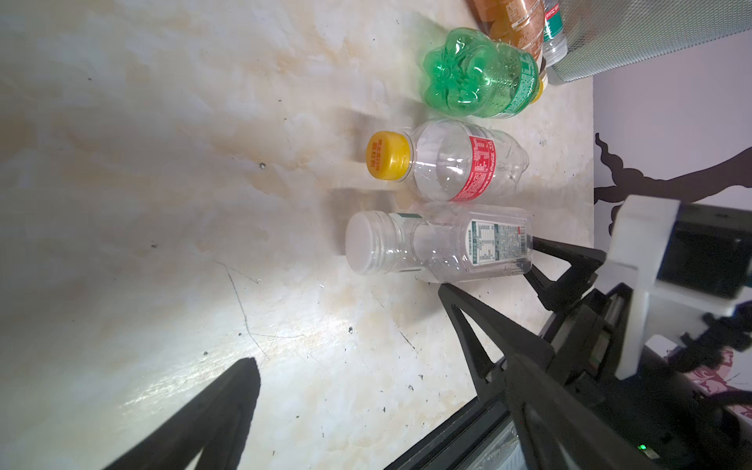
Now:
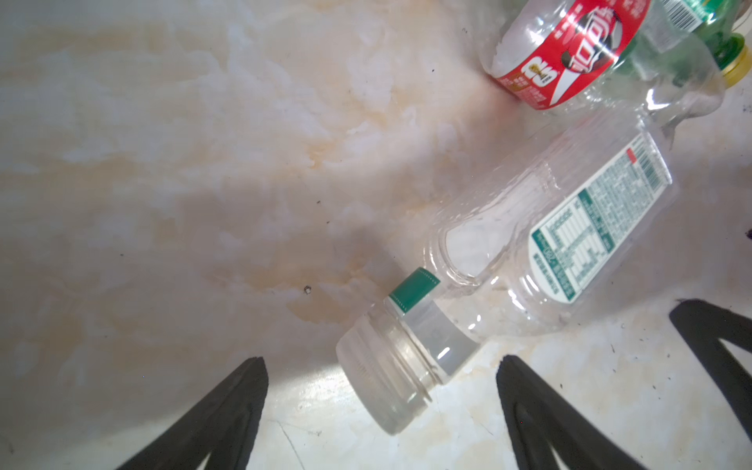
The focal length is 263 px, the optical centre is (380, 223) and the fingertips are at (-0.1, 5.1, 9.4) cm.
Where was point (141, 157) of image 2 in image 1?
[124, 1]
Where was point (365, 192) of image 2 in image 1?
[316, 106]
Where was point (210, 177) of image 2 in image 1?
[188, 44]
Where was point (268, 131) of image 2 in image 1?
[245, 28]
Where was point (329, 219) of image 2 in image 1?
[286, 117]
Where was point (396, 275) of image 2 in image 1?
[332, 176]
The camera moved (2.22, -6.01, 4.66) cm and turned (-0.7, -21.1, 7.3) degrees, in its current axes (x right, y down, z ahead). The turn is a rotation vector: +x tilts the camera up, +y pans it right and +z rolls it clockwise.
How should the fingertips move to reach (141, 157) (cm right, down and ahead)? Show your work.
Match in image 1: (124, 1)
Lens distortion: small
Corrected for the turn = (124, 1) rotated by (0.7, 21.1, -7.3) degrees = (248, 70)
Parallax in x = 248 - 141 = 107 px
Pixels from centre = 248 - 380 = -132 px
Depth = (focal length × move right - pixels from centre × move ahead) / parallax = (263 × 2.22 - (-132) × 4.66) / 107 = (583.86 - (-615.12)) / 107 = 1198.98 / 107 = 11.2 cm
Right of the camera = (x - centre x) × depth / focal length = (141 - 380) × 11.2 / 263 = -10.2 cm
Down from the camera = (y - centre y) × depth / focal length = (157 - 223) × 11.2 / 263 = -2.8 cm
Offset = (right, down, depth) - fingertips = (-10.2, -2.8, 11.2) - (-0.1, 5.1, 9.4) = (-10.1, -7.9, 1.8) cm
Between the fingers? no
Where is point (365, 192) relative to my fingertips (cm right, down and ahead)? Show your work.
Match in image 1: (316, 106)
Lens distortion: small, but non-square pixels can throw off triangulation
Estimated depth ≈ 13.9 cm
Right of the camera = (x - centre x) × depth / focal length = (365 - 380) × 13.9 / 263 = -0.8 cm
Down from the camera = (y - centre y) × depth / focal length = (192 - 223) × 13.9 / 263 = -1.6 cm
Offset = (right, down, depth) - fingertips = (-0.8, -1.6, 13.9) - (-0.1, 5.1, 9.4) = (-0.7, -6.7, 4.5) cm
Between the fingers? no
